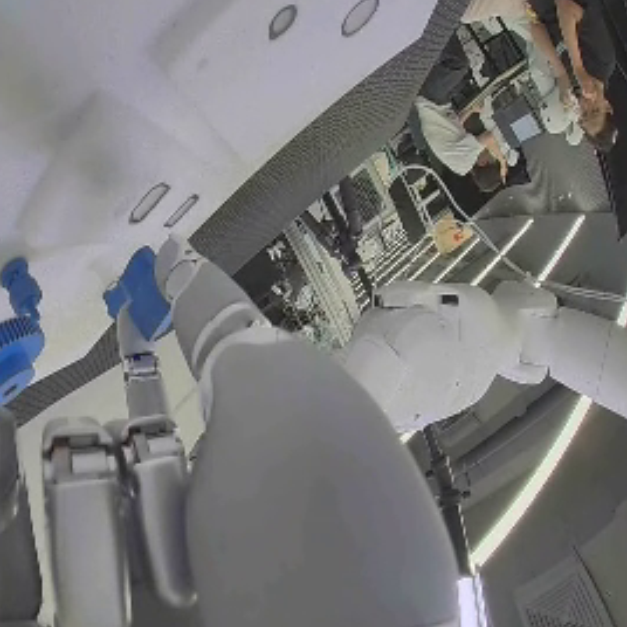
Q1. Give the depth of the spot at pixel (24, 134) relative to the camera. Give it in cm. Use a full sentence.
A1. The estimated depth of the spot at pixel (24, 134) from the camera is 5.7 cm.

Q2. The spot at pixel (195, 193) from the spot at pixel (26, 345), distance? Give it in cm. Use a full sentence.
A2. The estimated distance from the spot at pixel (26, 345) to the spot at pixel (195, 193) is 12.2 cm.

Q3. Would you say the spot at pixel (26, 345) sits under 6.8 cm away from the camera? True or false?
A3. false

